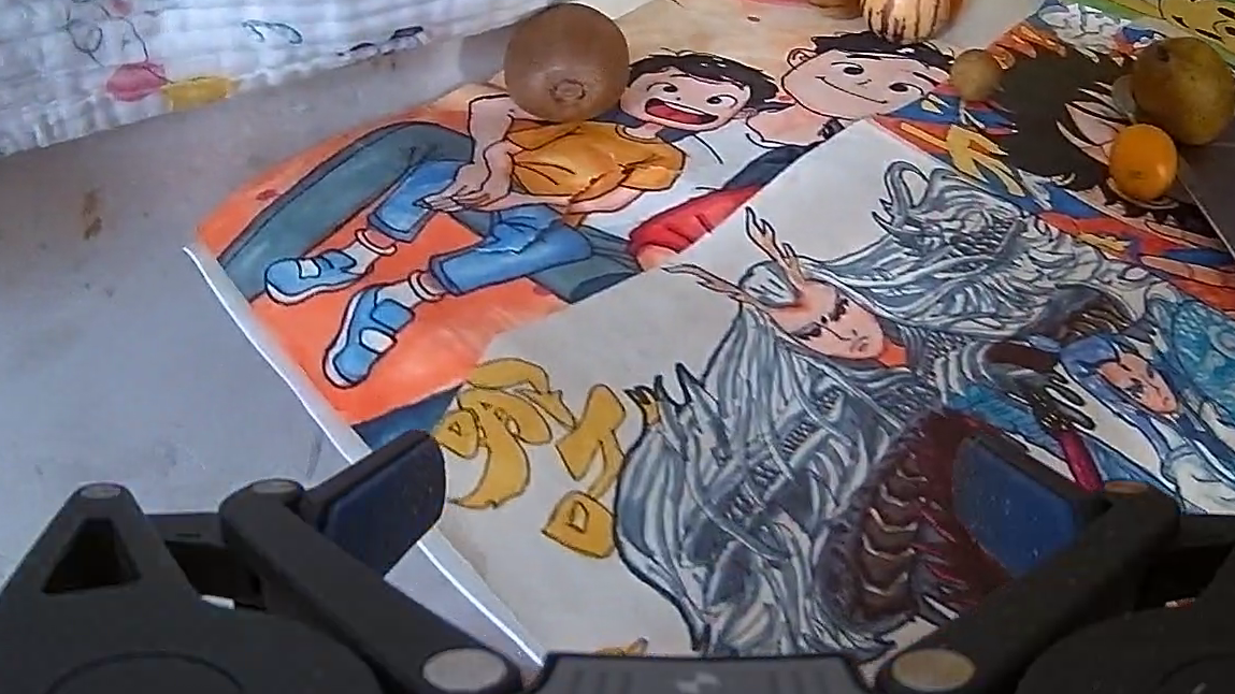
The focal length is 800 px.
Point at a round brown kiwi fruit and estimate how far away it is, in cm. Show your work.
Position in the image: (563, 70)
Edges: (504, 62), (629, 62)
Size in the image = 629 − 504 = 125 px
Physical size ≈ 5.5 cm
Distance = focal length × physical size / size in the image = 800 × 5.5 / 125 = 35.2 cm
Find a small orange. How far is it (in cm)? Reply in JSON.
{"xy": [1143, 153], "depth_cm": 30.8}
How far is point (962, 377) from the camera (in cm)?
23.3
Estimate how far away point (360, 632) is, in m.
0.062
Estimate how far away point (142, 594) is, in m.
0.060
